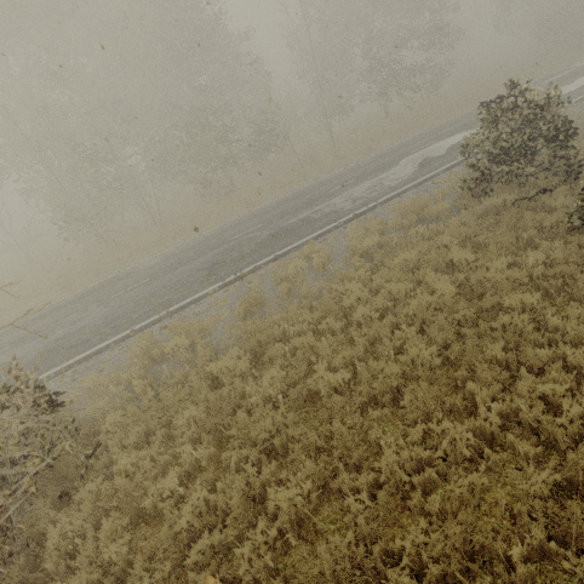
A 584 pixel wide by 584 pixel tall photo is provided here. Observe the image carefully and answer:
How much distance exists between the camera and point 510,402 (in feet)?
17.5

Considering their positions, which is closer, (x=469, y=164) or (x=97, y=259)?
(x=469, y=164)

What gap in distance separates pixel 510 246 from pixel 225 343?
273 inches

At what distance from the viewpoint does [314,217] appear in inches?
590

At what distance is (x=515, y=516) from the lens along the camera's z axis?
14.8 ft

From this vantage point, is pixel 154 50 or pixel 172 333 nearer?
pixel 172 333

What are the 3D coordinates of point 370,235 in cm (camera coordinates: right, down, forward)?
(232, -170, 1120)

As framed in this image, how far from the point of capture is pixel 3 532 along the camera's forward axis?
669cm

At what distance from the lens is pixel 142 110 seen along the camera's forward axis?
21539 mm

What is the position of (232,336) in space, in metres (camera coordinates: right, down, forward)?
(-1.47, 1.04, 9.88)

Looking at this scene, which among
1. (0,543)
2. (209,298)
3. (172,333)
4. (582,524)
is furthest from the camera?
(209,298)

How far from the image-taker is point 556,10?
29.6m

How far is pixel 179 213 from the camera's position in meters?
24.4

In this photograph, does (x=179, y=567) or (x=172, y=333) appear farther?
(x=172, y=333)

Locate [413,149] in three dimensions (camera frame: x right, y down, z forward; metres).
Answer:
(6.23, -7.31, 18.86)

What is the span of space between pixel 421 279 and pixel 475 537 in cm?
556

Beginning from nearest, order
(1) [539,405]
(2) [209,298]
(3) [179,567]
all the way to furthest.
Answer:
(1) [539,405], (3) [179,567], (2) [209,298]

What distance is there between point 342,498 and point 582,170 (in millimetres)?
11470

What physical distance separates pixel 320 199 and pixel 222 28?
47.8 ft

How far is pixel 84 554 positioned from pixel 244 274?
820 cm

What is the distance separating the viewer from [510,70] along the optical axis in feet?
108

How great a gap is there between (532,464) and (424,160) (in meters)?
14.6

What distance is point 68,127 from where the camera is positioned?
65.9 feet
